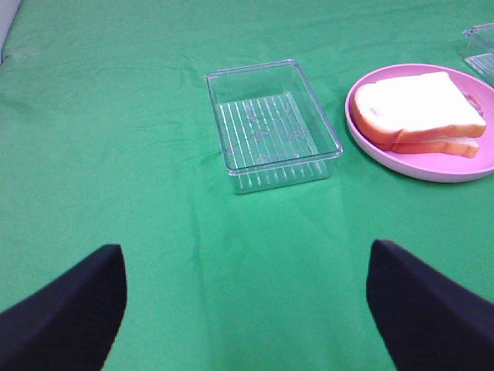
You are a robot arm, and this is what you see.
Moving straight along its axis, the tool tip reaches the level of the sandwich after 13.4 inches.
The lateral move that lines the hand up with the sandwich is 8.3 inches to the right.
Straight-line range from the fingertips to the plate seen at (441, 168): 16.4 inches.
